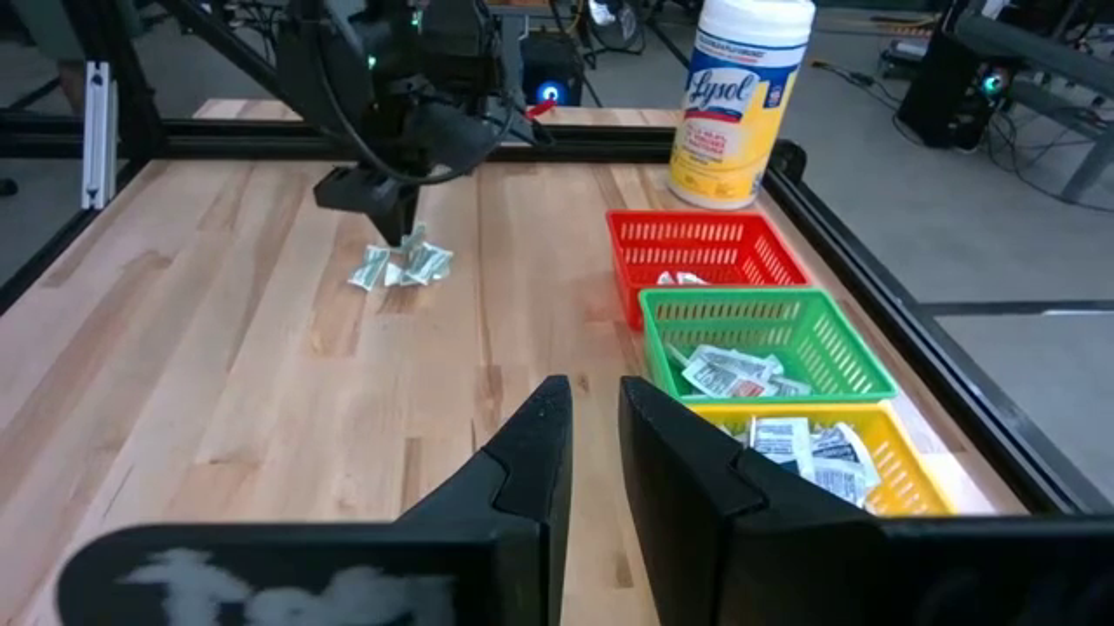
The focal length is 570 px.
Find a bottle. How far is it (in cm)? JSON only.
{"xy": [752, 32], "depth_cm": 52.7}
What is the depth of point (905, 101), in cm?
338.0
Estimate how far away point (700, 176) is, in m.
0.626
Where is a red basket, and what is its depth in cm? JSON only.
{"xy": [724, 246], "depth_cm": 54.4}
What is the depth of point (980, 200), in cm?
275.6
